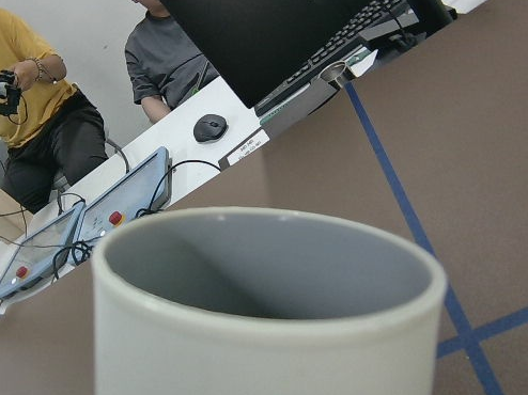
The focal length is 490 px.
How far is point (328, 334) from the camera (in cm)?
9.2
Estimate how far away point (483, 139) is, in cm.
45.2
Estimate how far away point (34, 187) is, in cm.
196.5
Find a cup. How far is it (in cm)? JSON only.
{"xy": [250, 302], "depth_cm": 15.9}
